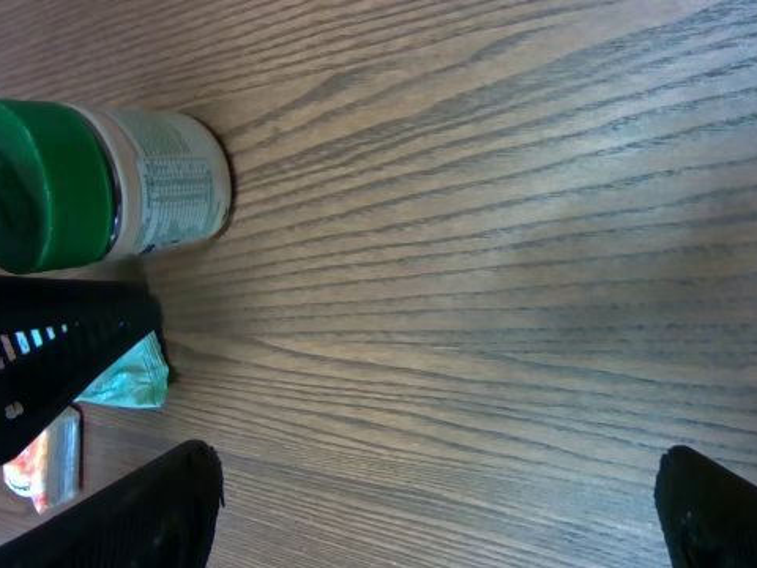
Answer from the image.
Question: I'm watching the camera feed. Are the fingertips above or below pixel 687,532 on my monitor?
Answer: above

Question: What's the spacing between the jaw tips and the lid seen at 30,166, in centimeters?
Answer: 18.1

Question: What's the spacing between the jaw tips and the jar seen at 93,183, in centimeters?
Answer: 17.4

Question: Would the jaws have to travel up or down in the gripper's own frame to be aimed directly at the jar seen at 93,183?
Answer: up

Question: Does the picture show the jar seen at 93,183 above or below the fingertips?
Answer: above

